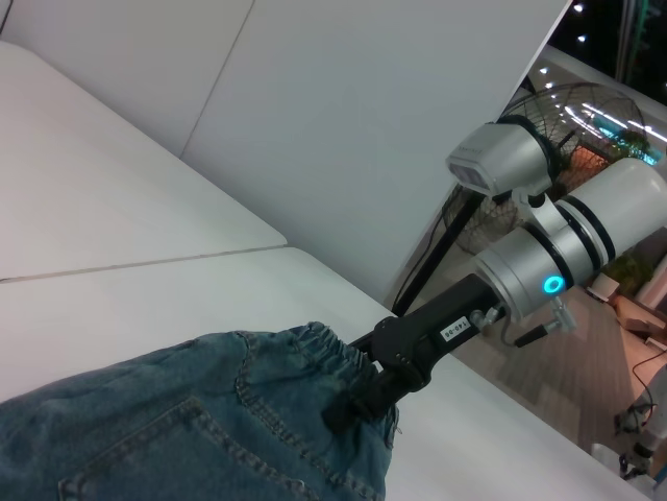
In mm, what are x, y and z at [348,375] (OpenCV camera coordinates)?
(17, 96, 504)

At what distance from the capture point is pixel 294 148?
88.5 centimetres

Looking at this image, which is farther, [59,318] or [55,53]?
[55,53]

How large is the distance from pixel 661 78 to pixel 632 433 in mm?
4960

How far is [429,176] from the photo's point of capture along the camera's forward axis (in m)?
0.82

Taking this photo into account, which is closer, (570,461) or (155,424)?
(155,424)

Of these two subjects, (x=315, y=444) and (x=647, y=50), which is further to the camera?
(x=647, y=50)

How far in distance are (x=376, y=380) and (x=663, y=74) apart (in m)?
6.82

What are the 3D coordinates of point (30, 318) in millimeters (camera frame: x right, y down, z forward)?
(-200, 44, 433)

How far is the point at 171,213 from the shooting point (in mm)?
736

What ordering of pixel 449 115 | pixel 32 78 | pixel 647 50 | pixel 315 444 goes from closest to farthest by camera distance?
pixel 315 444, pixel 449 115, pixel 32 78, pixel 647 50

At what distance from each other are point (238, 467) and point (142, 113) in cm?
71.6

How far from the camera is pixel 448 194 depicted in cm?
81.5

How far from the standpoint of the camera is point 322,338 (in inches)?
20.68

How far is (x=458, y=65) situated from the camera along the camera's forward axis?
2.595ft

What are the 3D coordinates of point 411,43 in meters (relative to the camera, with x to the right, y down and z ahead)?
(0.107, -0.266, 0.807)

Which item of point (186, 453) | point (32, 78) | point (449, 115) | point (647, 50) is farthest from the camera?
point (647, 50)

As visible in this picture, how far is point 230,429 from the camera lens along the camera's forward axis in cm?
41.3

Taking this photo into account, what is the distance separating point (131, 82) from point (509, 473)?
2.491ft

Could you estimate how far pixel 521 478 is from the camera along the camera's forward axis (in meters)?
0.59

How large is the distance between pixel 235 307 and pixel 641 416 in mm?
2195

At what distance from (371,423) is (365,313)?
0.29 meters

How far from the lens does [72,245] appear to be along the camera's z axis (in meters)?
0.55
